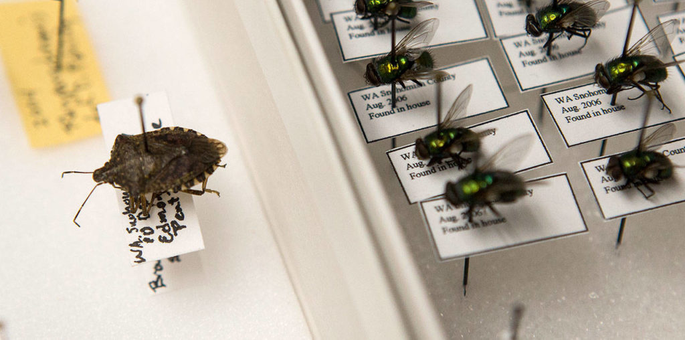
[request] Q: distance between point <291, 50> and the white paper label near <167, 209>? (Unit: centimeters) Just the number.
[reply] 2.8
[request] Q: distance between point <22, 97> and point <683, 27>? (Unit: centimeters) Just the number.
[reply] 9.9
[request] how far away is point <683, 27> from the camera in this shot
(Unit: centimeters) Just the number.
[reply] 10.8
